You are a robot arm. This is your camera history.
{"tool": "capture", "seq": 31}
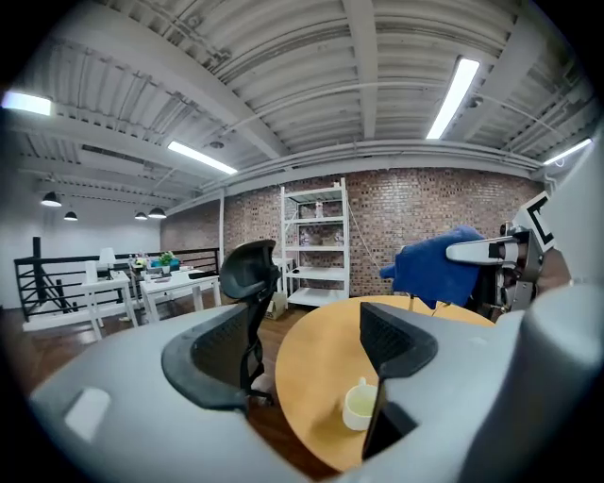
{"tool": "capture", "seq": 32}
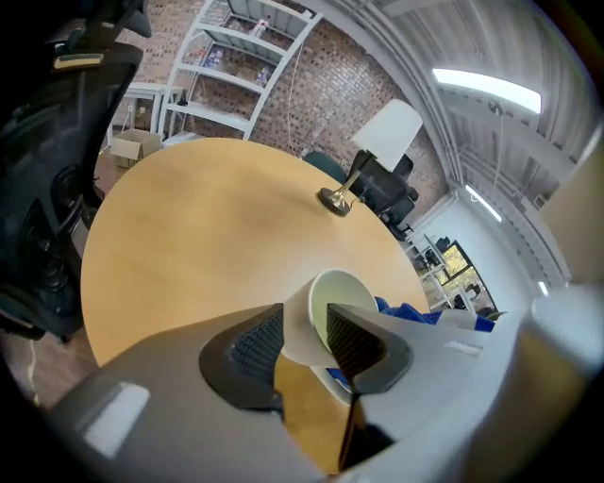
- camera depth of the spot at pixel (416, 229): 3.58 m
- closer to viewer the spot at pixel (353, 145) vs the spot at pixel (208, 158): the spot at pixel (208, 158)
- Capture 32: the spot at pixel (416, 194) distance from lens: 2.24 m
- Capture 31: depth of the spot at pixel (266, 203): 2.99 m
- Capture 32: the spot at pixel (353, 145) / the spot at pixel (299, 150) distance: 0.92 m
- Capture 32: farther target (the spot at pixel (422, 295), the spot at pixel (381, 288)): the spot at pixel (422, 295)
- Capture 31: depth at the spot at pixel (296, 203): 2.67 m
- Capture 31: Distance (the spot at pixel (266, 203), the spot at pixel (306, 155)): 1.33 m
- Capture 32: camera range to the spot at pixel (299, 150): 2.01 m
